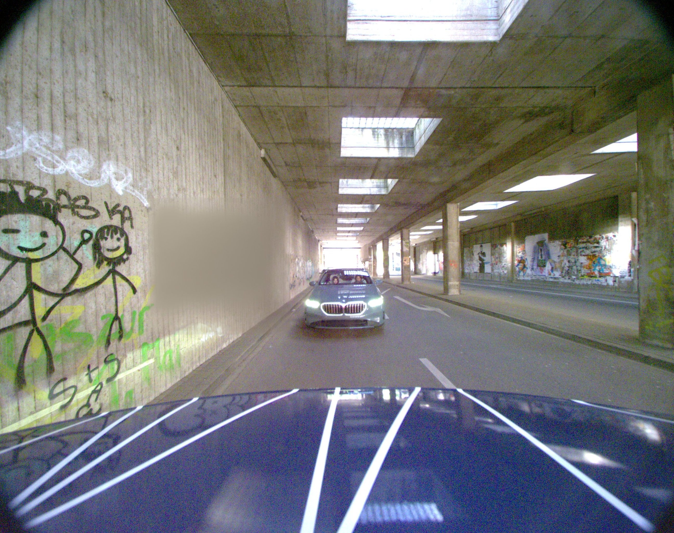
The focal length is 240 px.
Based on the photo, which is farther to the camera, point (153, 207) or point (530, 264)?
point (530, 264)

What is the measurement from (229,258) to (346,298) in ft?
8.71

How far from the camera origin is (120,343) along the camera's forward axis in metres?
2.33

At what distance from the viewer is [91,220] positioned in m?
2.09

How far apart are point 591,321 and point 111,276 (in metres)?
9.83

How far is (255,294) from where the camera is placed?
6212 millimetres

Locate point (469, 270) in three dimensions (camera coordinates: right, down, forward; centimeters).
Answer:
(1320, 8, 2387)

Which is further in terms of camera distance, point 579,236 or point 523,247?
point 523,247

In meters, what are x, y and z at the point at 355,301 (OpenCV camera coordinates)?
(0.39, 0.72, 5.27)

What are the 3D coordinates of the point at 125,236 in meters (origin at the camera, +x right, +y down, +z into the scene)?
(-2.19, -0.34, 2.43)

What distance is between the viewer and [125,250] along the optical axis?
95.2 inches

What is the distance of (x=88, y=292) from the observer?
2.05m

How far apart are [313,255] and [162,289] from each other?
785 inches

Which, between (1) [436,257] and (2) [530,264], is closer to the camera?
(2) [530,264]

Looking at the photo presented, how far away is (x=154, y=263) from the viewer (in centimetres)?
279

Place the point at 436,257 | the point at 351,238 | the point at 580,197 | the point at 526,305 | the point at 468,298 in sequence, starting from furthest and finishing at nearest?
the point at 436,257
the point at 351,238
the point at 580,197
the point at 468,298
the point at 526,305

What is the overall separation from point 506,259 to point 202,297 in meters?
21.4

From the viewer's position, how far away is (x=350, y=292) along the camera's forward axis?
612cm

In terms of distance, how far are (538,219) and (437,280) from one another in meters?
9.99

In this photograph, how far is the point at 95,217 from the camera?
2.12 meters

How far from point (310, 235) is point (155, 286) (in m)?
18.1

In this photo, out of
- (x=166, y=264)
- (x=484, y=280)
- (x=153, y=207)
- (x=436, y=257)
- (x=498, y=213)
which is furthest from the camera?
(x=436, y=257)

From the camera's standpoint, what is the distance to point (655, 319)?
12.1 feet
